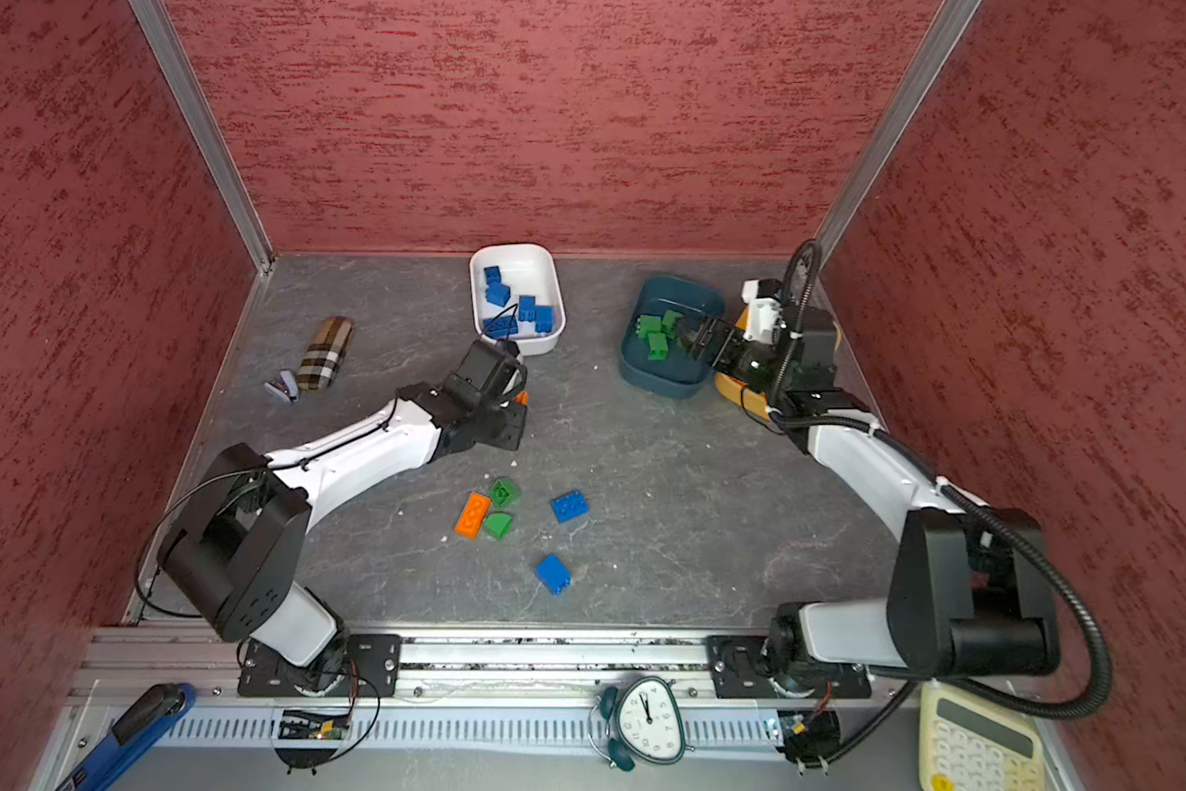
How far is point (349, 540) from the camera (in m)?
0.870
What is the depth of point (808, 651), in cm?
64.2
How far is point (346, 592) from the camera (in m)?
0.821
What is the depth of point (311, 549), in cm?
85.9
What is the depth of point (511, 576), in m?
0.837
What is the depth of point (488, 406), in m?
0.759
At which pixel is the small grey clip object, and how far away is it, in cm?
(284, 389), 100.9 cm
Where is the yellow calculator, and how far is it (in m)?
(969, 745), 0.688 m
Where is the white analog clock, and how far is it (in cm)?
(639, 719), 69.1 cm
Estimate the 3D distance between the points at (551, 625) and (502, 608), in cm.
7.2
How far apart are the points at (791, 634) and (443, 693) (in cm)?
43.6
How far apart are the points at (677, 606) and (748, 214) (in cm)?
75.8
